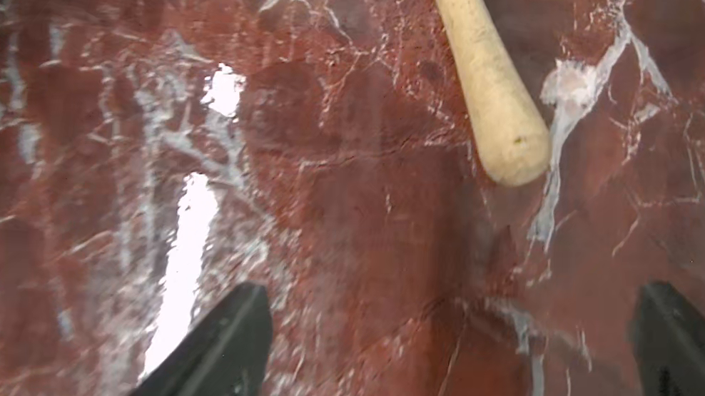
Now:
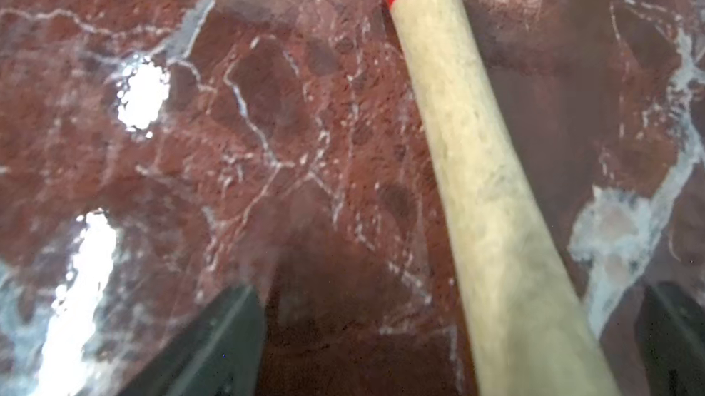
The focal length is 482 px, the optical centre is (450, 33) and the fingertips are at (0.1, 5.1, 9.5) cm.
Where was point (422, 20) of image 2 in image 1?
out of view
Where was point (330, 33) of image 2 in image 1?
out of view
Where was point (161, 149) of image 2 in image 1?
[292, 47]
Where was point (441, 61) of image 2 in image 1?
out of view
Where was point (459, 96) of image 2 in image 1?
out of view
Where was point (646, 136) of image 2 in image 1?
[592, 28]
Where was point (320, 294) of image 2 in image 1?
[389, 123]
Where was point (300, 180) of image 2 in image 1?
[372, 61]
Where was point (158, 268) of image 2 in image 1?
[297, 110]
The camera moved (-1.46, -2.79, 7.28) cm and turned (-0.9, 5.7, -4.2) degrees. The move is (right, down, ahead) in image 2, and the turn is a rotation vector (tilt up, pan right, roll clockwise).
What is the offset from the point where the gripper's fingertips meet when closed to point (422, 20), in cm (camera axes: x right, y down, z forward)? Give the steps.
In image 1: out of view, so can't triangulate
Estimated depth: about 10.9 cm
Right of the camera = (x - centre x) * depth / focal length = (422 - 450) * 10.9 / 482 = -0.6 cm
Down from the camera = (y - centre y) * depth / focal length = (20 - 33) * 10.9 / 482 = -0.3 cm
From the fingertips = (right, down, depth) - fingertips = (-0.6, -0.3, 10.9) - (0.1, 5.1, 9.5) = (-0.7, -5.4, 1.4) cm
Would the fingertips close on that exact spot? no
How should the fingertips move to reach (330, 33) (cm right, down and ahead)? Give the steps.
In image 1: out of view, so can't triangulate
Estimated depth: about 12.5 cm
Right of the camera = (x - centre x) * depth / focal length = (330 - 450) * 12.5 / 482 = -3.1 cm
Down from the camera = (y - centre y) * depth / focal length = (33 - 33) * 12.5 / 482 = 0.0 cm
From the fingertips = (right, down, depth) - fingertips = (-3.1, 0.0, 12.5) - (0.1, 5.1, 9.5) = (-3.2, -5.1, 3.0) cm
Would the fingertips close on that exact spot? no
